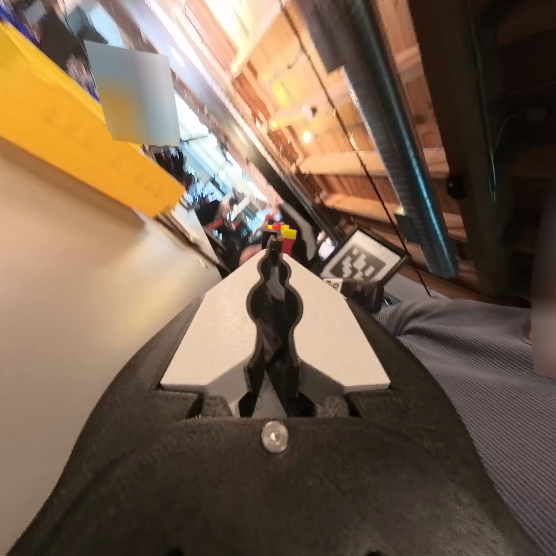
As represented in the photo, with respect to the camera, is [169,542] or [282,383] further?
[282,383]

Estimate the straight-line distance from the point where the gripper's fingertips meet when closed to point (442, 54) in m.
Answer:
2.82

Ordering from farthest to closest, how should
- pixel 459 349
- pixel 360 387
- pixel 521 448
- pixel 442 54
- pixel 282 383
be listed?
pixel 442 54
pixel 282 383
pixel 459 349
pixel 521 448
pixel 360 387

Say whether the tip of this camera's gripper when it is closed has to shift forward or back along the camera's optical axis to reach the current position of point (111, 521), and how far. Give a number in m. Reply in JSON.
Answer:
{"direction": "back", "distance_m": 0.113}

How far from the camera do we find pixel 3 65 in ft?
0.89

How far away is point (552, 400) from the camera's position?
0.21m

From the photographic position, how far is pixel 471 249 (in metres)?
3.40

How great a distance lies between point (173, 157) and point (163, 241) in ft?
7.71

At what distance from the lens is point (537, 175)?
2262mm

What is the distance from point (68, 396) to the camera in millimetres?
116

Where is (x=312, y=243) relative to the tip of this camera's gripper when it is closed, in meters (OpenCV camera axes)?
(0.041, -0.026, 0.122)

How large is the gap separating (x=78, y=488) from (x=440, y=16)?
2.87 metres

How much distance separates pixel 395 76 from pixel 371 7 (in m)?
0.53

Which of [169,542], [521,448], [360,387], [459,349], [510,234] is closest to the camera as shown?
[169,542]

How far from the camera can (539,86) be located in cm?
200.1

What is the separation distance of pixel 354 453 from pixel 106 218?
1.379 ft

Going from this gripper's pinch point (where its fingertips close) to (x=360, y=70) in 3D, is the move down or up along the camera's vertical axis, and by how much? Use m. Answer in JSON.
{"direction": "up", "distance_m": 1.861}

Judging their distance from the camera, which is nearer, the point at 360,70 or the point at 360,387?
the point at 360,387

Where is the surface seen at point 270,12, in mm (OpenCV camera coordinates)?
(-101, -3389, 2972)

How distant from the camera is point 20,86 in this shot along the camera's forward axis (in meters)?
0.28

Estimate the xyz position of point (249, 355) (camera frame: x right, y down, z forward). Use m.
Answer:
(-0.009, 0.024, 0.072)

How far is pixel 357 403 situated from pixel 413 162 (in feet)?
10.74

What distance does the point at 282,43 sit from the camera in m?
3.73

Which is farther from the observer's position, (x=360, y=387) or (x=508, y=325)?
(x=508, y=325)

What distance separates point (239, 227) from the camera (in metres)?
4.95

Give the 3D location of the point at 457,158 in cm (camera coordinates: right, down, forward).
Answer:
(192.0, -127.7, 249.3)

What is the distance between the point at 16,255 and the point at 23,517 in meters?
0.16
